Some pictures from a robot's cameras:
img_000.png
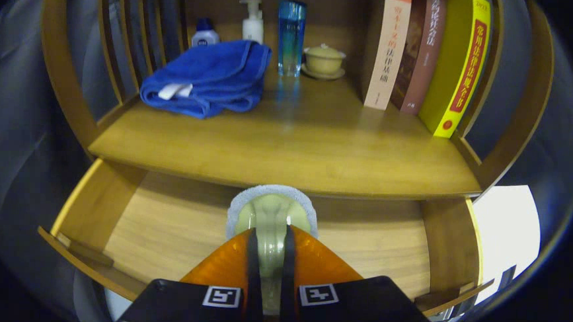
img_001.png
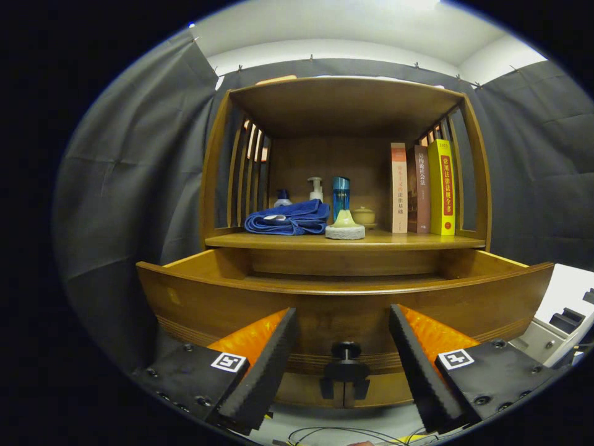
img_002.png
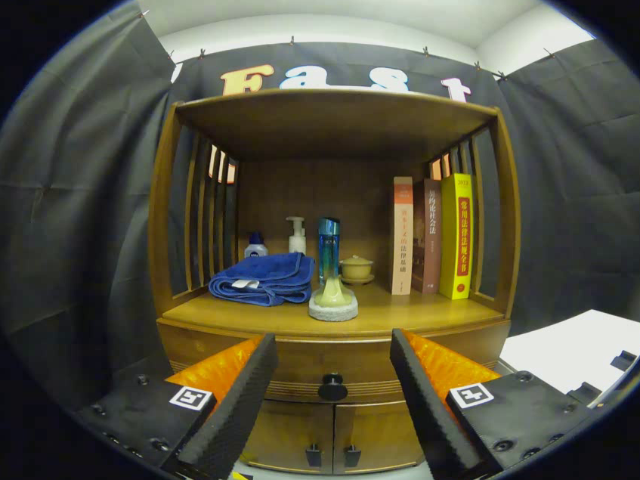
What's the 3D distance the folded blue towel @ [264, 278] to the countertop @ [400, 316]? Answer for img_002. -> about 0.251 metres
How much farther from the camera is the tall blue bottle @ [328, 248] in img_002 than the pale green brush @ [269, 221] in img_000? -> 0.468 metres
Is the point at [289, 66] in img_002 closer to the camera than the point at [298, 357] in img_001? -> no
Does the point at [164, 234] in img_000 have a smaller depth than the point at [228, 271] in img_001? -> yes
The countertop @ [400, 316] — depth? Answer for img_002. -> about 0.364 metres
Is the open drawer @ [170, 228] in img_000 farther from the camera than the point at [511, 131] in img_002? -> no
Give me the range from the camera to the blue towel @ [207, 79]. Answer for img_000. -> about 0.260 metres
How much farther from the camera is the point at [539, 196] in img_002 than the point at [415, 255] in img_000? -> 0.618 metres
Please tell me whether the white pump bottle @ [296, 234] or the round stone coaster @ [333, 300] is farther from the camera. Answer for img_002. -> the white pump bottle
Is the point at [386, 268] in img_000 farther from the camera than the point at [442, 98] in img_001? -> no
